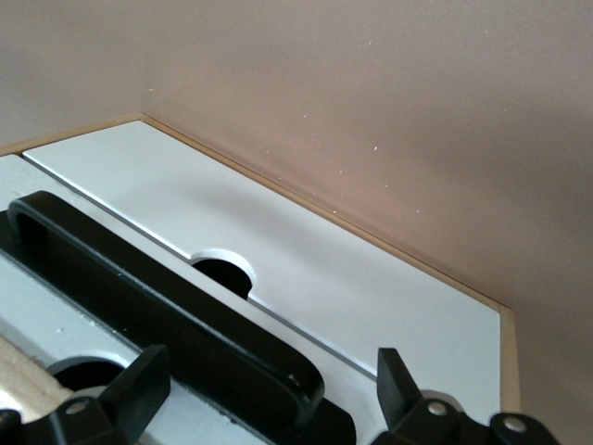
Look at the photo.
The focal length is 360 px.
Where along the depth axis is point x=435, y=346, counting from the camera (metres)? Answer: 0.195 metres.
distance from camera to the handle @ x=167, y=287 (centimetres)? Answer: 13.5 centimetres.
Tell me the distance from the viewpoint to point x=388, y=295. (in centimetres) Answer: It's about 21.5 centimetres away.
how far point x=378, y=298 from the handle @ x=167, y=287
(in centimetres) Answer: 12.4 centimetres or so.
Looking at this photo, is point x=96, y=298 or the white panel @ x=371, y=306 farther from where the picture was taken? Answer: The farther one is the white panel @ x=371, y=306.
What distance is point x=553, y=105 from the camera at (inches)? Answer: It's roughly 7.3 inches from the lens.
